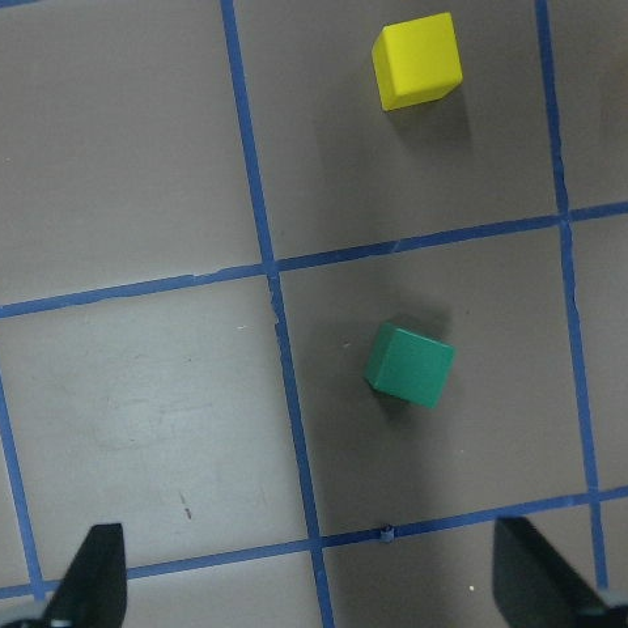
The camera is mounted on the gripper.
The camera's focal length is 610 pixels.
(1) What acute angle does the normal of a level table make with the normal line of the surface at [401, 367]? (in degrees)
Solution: 1
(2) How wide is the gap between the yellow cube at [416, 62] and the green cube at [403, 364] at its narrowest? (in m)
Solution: 0.16
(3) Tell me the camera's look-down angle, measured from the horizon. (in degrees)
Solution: 82
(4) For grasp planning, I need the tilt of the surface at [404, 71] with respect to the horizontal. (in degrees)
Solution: 2
